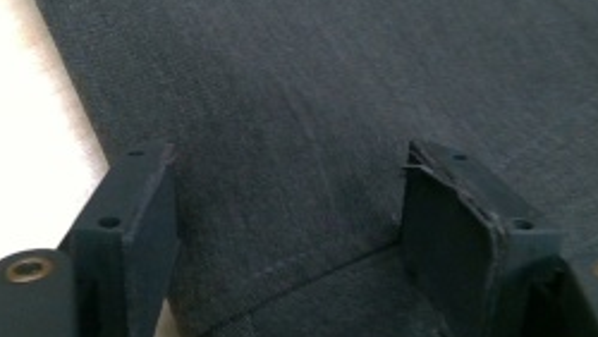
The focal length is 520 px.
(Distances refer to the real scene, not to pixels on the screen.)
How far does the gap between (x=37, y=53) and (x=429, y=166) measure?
0.11 metres

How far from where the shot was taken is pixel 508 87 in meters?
0.16

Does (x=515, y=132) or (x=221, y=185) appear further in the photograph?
(x=515, y=132)

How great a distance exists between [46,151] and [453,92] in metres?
0.11

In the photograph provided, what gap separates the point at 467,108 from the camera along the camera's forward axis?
149 mm

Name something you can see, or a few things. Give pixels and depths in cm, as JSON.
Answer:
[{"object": "skirt", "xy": [410, 37], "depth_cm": 16.3}]

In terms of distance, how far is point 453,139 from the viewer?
13.8 cm

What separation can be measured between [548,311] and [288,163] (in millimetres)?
59

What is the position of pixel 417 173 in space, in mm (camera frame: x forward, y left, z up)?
(98, -21, -1)

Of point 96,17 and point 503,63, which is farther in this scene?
point 503,63

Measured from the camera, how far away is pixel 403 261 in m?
0.11

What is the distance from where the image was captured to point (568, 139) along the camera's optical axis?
150 millimetres

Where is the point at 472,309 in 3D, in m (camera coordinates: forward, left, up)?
(0.080, -0.025, -0.021)

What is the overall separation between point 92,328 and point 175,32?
0.09 m

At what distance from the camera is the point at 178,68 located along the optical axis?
0.410 ft

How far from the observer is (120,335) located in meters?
0.07

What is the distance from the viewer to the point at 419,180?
97 mm

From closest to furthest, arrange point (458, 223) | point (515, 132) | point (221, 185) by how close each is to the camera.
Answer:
point (458, 223) → point (221, 185) → point (515, 132)
